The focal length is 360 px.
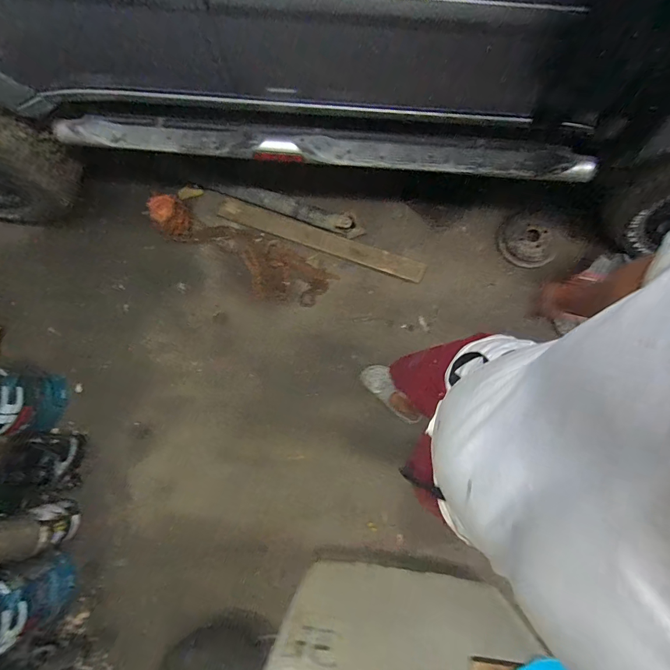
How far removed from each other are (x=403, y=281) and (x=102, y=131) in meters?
1.180

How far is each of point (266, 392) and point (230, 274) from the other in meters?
0.573

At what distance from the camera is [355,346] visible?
5.013ft

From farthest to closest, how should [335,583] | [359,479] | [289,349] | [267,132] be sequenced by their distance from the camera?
[289,349] > [359,479] > [267,132] > [335,583]

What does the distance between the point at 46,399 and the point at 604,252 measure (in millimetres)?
2364

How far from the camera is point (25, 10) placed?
79.0 centimetres

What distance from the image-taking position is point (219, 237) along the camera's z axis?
1.658 m

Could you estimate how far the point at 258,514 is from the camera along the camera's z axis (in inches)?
56.63

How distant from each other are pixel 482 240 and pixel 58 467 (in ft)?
6.640

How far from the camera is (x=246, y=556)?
1396mm

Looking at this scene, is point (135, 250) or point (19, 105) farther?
point (135, 250)

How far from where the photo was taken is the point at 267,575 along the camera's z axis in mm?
1358

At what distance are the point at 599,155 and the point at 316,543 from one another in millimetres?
1589

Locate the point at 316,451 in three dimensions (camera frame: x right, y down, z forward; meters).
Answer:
(-0.077, 0.474, 1.445)

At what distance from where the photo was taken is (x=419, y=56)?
776mm

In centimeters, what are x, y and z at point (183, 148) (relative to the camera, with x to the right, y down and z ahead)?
(-48.5, -59.7, 113.8)

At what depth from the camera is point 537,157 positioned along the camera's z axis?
1078mm

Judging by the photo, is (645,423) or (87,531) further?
(87,531)

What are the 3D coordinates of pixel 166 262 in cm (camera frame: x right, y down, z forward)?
(-77.6, -33.4, 163.8)

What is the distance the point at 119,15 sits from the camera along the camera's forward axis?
0.775 metres

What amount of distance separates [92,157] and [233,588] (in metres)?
1.791

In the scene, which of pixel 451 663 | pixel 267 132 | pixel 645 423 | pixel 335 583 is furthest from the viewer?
pixel 267 132

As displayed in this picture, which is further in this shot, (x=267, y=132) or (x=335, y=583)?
(x=267, y=132)
